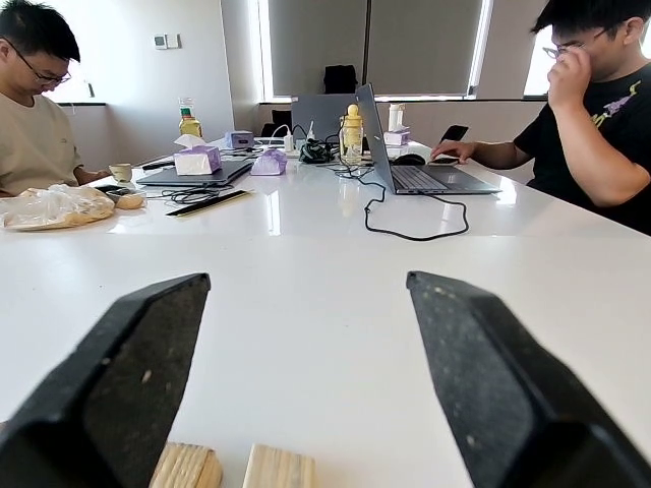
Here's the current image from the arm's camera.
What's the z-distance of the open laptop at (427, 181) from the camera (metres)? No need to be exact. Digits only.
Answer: 0.78
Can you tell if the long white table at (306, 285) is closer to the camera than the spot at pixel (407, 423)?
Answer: no
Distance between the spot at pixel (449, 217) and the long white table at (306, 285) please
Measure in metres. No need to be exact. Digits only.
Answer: 0.35
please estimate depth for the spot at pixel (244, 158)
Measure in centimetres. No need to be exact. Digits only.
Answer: 115
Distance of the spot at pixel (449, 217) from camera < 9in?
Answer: no
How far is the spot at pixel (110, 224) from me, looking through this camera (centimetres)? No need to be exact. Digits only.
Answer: 55
